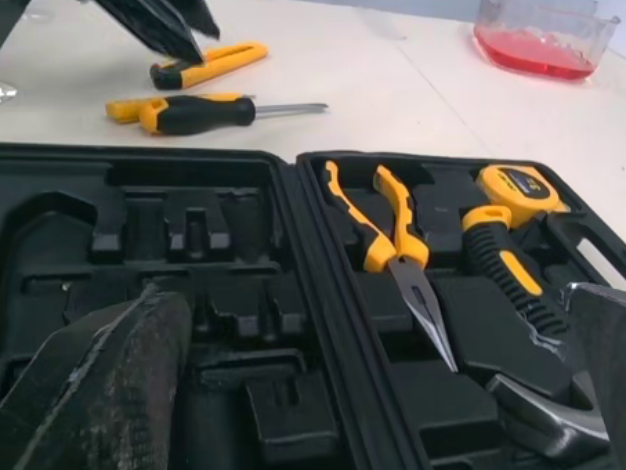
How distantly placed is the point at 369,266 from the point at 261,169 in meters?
0.10

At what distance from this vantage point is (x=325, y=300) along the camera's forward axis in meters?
0.24

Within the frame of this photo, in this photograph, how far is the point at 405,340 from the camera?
243mm

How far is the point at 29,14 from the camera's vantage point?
1.789 ft

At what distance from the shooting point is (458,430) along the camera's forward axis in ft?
0.66

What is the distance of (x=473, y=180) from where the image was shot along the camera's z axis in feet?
1.22

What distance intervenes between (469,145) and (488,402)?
0.30 meters

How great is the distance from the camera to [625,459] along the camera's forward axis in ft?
0.25

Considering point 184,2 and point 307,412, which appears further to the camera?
point 184,2

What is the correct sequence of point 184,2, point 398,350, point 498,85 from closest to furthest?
point 398,350, point 184,2, point 498,85

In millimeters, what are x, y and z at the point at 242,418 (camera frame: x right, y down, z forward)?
(-27, 69, 206)

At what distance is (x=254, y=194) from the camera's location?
0.33 metres

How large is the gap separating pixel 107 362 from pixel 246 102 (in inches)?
14.66

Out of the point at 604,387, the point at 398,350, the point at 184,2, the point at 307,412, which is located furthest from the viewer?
the point at 184,2

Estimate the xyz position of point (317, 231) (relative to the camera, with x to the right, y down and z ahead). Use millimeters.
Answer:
(2, -2, 284)

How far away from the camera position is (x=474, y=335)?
9.38 inches

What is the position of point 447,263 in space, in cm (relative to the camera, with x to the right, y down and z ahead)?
(7.4, 1.6, 29.7)

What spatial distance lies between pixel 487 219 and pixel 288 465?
187 mm

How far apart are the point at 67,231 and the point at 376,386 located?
0.17m

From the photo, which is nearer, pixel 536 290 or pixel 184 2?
pixel 536 290

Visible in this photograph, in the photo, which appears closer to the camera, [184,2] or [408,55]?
[184,2]

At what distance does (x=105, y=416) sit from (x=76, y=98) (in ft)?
1.33

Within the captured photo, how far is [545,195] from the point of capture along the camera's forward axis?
13.49 inches
